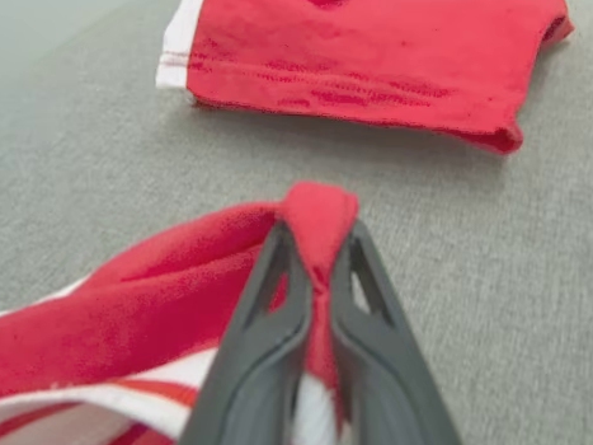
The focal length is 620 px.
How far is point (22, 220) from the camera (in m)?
0.251
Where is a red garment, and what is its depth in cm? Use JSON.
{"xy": [314, 32], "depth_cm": 25.0}
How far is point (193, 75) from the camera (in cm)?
26.9
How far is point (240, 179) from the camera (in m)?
0.255
